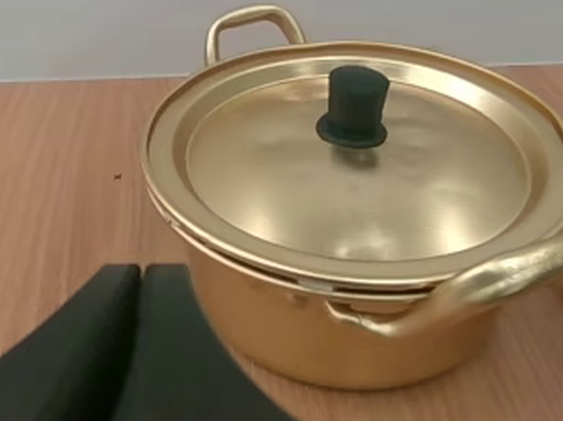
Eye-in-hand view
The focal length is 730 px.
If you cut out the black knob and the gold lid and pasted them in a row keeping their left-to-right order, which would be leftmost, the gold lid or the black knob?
the black knob
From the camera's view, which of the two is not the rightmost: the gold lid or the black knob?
the black knob
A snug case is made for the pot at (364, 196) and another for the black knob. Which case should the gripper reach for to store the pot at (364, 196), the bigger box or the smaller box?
the bigger box
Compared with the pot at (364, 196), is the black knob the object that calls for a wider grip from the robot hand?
no
